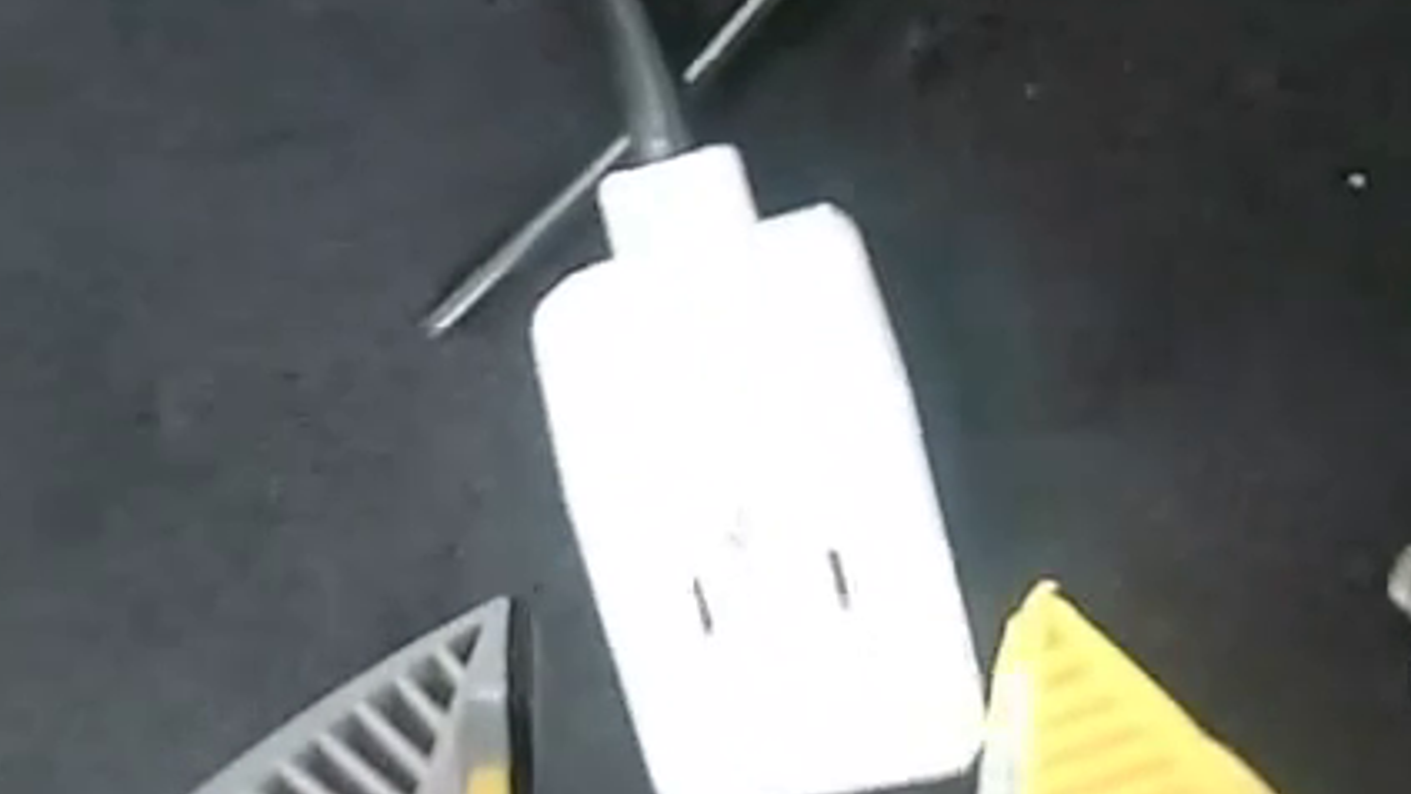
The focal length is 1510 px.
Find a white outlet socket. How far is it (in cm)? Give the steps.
Pixel: (755, 518)
Endpoints: (574, 527), (923, 438)
Span in pixels = sqrt((923 - 574)^2 + (527 - 438)^2) = 360 px
Real span: about 2.8 cm
Distance = focal length * real span / span in pixels = 1510 * 2.8 / 360 = 11.7 cm
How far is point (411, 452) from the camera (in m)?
0.15
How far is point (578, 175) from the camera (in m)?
0.14
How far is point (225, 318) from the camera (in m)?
0.14
